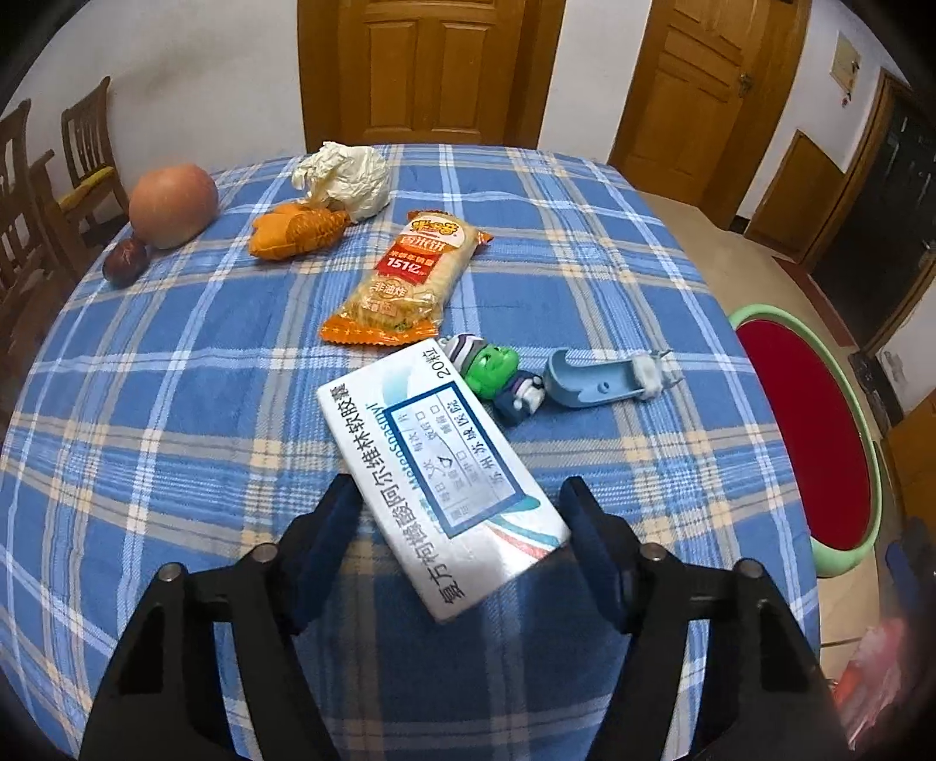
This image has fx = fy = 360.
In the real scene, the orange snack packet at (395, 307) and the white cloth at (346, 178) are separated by 10.4 centimeters, point to point.
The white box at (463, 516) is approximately 4.8 centimeters in width.
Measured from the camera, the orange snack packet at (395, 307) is 15.1 centimeters away.
